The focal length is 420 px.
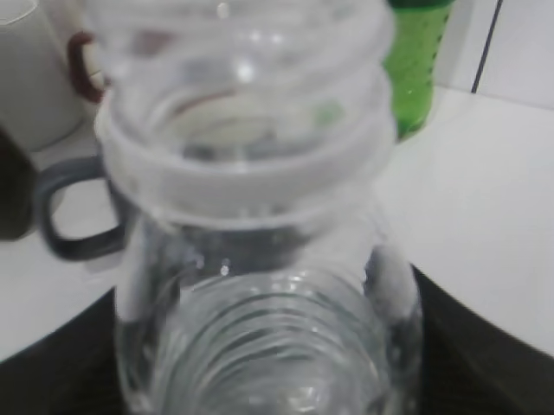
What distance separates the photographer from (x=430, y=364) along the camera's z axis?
81mm

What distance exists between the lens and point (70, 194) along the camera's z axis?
0.288m

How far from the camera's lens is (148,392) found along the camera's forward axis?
0.096 metres

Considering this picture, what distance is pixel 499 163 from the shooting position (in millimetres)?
263

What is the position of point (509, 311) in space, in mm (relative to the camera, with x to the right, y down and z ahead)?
(102, 53, 190)

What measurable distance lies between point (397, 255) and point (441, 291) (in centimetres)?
13.0

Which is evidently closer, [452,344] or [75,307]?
[452,344]

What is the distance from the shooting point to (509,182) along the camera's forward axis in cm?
25.0

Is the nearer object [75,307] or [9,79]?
[75,307]

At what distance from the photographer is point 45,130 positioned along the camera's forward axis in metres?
0.328

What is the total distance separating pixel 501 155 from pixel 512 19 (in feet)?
0.375

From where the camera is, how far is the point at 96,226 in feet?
0.855

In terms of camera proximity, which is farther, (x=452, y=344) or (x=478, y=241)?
(x=478, y=241)

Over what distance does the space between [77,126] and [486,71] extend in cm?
33.0

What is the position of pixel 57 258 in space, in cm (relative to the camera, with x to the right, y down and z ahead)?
(-12.6, 3.8, 24.4)

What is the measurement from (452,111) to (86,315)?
29.1 centimetres

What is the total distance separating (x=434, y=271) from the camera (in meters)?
0.210
